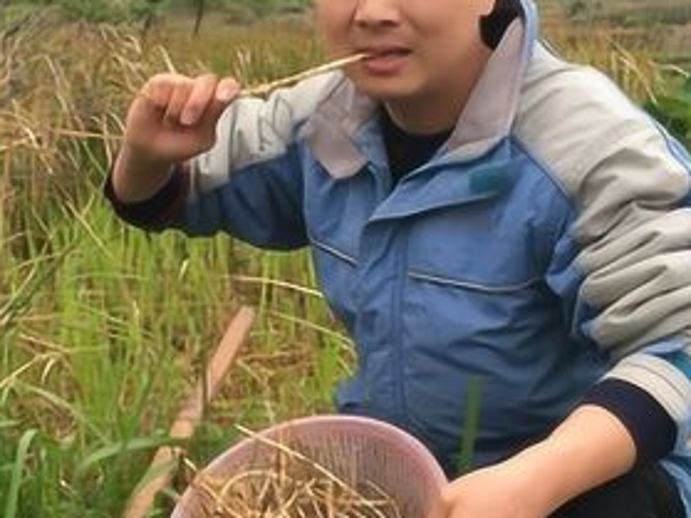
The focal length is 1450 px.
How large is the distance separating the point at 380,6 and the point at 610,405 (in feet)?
1.28

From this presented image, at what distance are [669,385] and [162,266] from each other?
1498 millimetres

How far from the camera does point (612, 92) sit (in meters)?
1.28

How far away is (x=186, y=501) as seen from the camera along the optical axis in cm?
131

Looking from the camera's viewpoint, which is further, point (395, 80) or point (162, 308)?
point (162, 308)

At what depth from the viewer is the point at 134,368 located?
192cm

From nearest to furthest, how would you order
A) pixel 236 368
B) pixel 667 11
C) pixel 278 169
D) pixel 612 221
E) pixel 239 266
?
pixel 612 221 → pixel 278 169 → pixel 236 368 → pixel 239 266 → pixel 667 11

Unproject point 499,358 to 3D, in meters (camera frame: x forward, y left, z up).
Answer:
(1.29, -0.14, -0.09)

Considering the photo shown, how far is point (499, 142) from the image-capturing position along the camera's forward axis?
4.12ft

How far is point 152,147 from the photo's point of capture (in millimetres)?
1381

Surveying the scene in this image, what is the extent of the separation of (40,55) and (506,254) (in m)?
2.01

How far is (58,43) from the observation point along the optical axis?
373 centimetres

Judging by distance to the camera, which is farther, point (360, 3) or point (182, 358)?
point (182, 358)

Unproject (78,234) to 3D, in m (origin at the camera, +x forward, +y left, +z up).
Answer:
(2.33, 0.43, 0.04)

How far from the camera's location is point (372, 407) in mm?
1391

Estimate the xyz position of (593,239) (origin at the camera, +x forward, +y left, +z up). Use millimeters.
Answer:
(1185, -203, 16)

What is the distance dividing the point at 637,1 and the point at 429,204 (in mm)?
6244

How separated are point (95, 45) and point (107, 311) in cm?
180

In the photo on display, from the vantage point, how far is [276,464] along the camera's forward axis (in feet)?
4.50

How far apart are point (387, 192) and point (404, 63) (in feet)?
0.47

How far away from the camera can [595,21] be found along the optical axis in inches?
203

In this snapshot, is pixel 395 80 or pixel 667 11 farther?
pixel 667 11

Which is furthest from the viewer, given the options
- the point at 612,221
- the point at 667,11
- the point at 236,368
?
the point at 667,11
